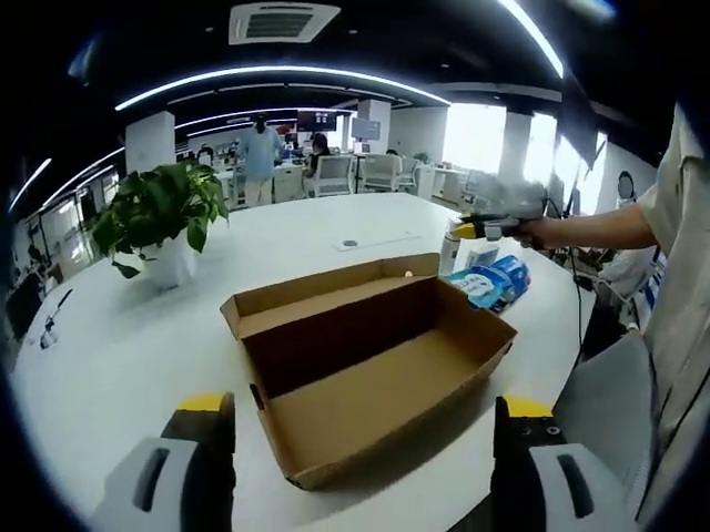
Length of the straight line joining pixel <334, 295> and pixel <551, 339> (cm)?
44.5cm
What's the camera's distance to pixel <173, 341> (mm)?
298mm
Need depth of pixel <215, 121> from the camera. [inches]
159.3in
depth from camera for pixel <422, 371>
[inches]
12.0in
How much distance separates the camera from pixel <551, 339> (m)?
0.356m
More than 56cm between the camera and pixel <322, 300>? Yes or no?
No
